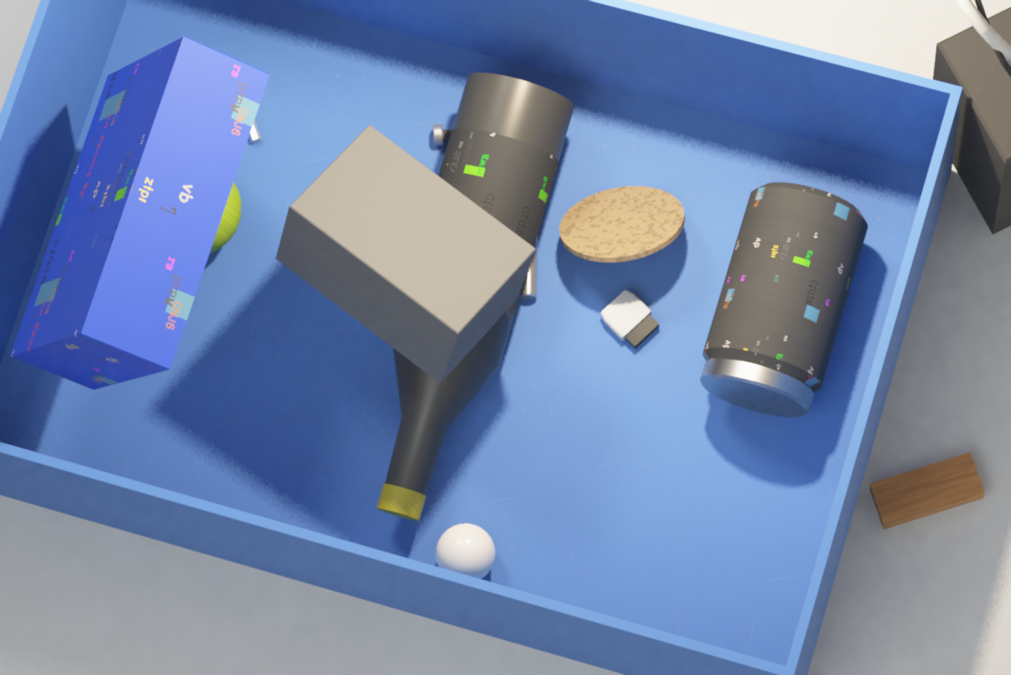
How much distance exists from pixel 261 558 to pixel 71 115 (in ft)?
1.14

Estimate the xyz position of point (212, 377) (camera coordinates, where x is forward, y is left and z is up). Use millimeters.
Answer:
(2450, 202, -27)

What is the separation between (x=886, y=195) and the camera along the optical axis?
8.024 feet

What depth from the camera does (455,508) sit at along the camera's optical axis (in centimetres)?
241.1

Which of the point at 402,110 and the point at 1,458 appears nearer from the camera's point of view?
the point at 1,458

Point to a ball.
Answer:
(466, 551)

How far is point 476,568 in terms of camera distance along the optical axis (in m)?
2.37

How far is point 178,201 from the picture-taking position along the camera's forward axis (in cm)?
226.3

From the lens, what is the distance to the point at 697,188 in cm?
245.8

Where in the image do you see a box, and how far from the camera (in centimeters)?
(404, 253), 229.5 centimeters

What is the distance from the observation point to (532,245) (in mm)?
2404

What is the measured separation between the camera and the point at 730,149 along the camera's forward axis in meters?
2.46

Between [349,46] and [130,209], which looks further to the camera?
[349,46]

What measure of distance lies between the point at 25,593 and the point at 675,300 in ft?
1.60

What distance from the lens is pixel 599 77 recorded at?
8.094 feet

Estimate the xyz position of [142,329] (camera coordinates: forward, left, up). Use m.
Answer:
(2.244, 0.229, 0.005)

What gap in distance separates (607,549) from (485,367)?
14.8 cm

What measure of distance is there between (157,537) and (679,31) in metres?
0.49
